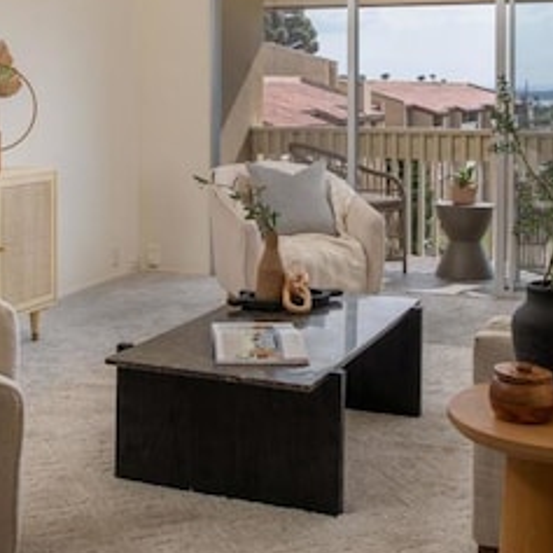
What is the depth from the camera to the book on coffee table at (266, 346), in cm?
304.6
